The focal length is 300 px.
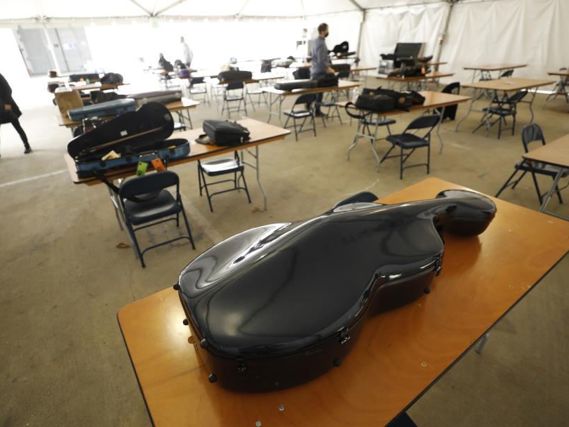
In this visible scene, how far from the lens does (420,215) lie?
1065 millimetres

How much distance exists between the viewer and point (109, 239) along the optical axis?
2.96 m

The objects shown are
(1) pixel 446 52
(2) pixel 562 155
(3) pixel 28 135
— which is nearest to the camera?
(2) pixel 562 155

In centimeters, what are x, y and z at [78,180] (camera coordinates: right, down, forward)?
(-155, -24, 217)

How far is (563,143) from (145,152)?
3481 millimetres

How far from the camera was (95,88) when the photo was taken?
6.63m

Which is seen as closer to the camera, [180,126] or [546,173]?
[546,173]

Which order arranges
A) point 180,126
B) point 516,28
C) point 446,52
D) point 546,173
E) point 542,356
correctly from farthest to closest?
point 446,52 > point 516,28 > point 180,126 > point 546,173 > point 542,356

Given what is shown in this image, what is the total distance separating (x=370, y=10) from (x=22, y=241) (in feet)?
46.5

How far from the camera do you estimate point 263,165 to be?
15.3 feet

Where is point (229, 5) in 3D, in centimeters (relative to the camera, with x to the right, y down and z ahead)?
(-221, -816, 1174)

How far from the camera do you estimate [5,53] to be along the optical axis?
9951 millimetres

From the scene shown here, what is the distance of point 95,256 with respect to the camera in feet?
8.91

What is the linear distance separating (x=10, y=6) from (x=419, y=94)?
11.0 m

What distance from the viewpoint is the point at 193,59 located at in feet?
42.9

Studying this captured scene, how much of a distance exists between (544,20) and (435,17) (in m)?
3.18

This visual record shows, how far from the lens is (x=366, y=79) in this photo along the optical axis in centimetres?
1169

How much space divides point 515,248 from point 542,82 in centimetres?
653

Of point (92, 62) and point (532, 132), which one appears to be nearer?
point (532, 132)

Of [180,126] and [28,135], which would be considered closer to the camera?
[180,126]

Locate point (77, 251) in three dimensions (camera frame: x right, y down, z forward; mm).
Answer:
(-2008, 363, 2797)

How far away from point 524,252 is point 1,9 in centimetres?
1264

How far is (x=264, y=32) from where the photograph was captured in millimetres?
14366
